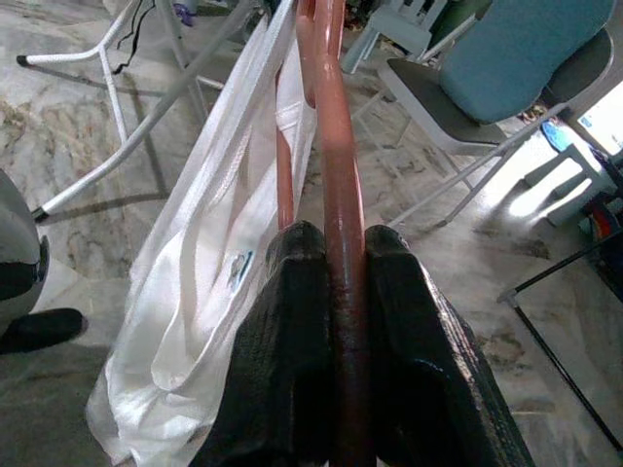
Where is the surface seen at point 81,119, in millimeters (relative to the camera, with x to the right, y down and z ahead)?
(-609, -292, 1037)

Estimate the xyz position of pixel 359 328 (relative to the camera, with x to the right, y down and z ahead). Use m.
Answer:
(0.008, 0.017, 0.067)

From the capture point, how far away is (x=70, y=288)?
31.81 inches

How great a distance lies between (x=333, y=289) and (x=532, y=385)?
1296 mm

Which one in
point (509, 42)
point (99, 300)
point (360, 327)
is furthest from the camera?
point (509, 42)

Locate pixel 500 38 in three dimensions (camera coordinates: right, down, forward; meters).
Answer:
(0.508, -0.511, 1.047)

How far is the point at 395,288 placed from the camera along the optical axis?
0.214ft

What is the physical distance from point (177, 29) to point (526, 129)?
0.893 m

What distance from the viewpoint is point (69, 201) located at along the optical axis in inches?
35.57

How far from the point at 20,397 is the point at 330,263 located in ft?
2.732

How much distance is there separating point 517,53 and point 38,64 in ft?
4.277

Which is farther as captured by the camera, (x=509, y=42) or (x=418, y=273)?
(x=509, y=42)

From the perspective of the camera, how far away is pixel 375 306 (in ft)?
0.218

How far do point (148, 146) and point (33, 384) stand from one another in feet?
2.074

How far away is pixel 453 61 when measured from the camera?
1.104 m

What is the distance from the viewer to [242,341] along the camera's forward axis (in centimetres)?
6.2

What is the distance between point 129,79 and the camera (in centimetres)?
120.1

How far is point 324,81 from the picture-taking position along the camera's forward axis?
0.327 ft

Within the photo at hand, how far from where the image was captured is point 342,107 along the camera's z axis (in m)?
0.096

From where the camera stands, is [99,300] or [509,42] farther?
[509,42]

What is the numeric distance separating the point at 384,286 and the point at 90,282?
2.973 ft

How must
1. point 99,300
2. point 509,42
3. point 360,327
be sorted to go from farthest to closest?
1. point 509,42
2. point 99,300
3. point 360,327

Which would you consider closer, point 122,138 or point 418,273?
point 418,273
